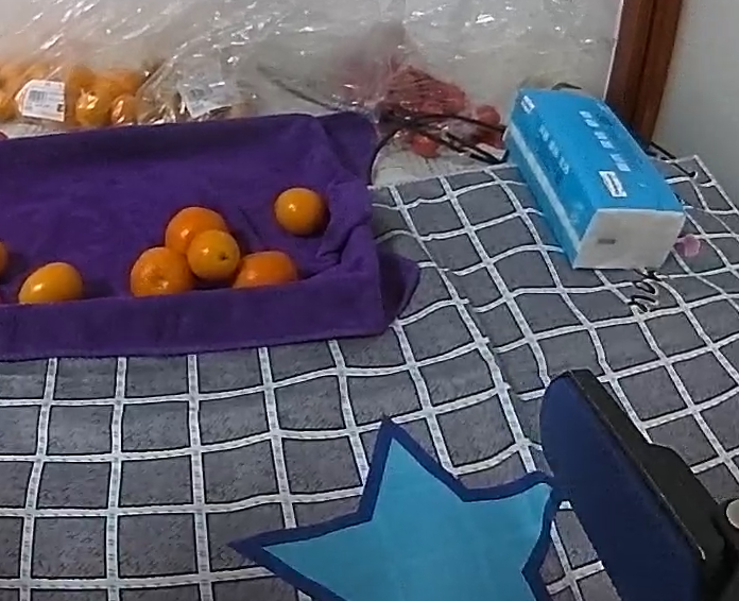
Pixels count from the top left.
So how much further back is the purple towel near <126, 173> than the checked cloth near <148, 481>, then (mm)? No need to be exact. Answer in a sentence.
Subtracting the depth of the checked cloth near <148, 481> from that of the purple towel near <126, 173> gives 186mm.
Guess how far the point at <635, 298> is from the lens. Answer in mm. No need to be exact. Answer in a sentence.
In this image, the depth of the point at <635, 298> is roughly 429mm.
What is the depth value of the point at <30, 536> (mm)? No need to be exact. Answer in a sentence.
By my estimate, the point at <30, 536> is 274mm from the camera.
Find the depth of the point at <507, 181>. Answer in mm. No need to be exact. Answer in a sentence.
Relative to the camera, the point at <507, 181> sits at a depth of 510mm.
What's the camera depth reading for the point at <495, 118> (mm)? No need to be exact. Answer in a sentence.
The point at <495, 118> appears at a camera distance of 590mm.
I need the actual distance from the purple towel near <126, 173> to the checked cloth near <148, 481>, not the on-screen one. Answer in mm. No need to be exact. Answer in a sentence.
Measured point to point, the purple towel near <126, 173> and the checked cloth near <148, 481> are 285mm apart.
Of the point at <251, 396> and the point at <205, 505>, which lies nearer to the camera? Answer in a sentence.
Depth-wise, of the point at <251, 396> and the point at <205, 505>, the nearer is the point at <205, 505>.
